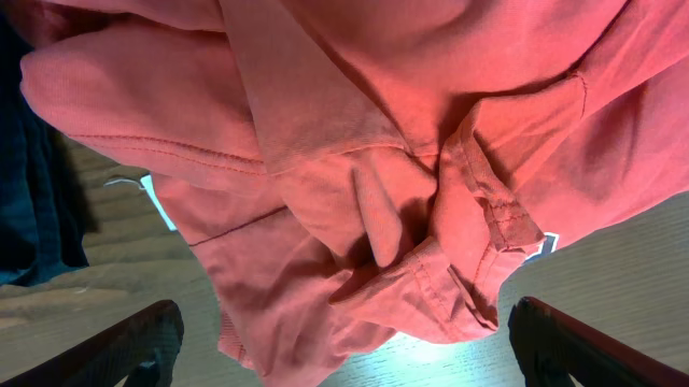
Question: Quick one: lateral offset from the jaws to the black cloth garment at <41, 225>? Give it in cm. Round it. Leave out the unit. Count right as positive.
Answer: -14

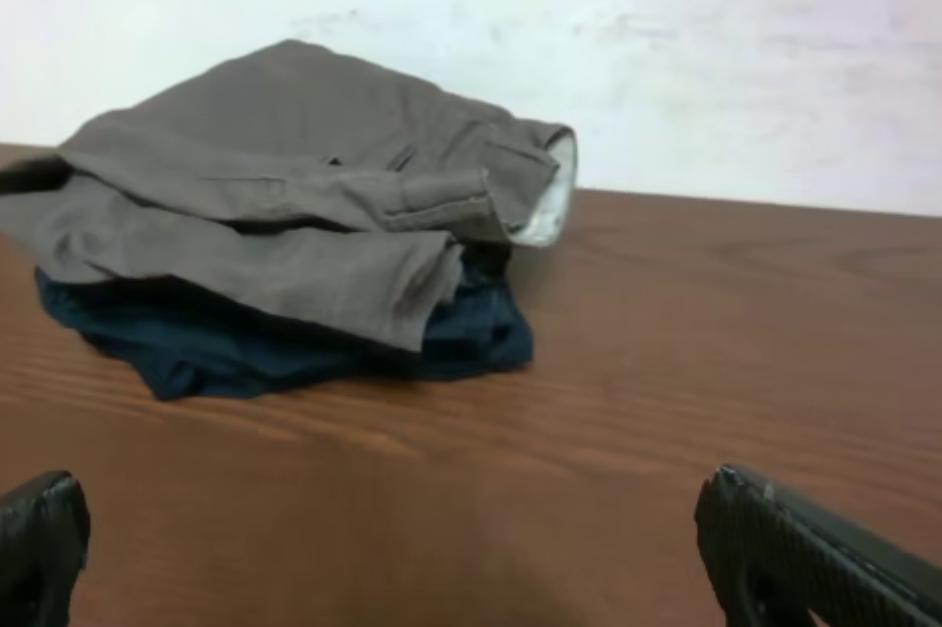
Question: Quick one: lateral offset from the jaws to the black cloth garment at <205, 345>? Give it in cm. Round it. Leave out the unit. Count right as positive.
Answer: -10

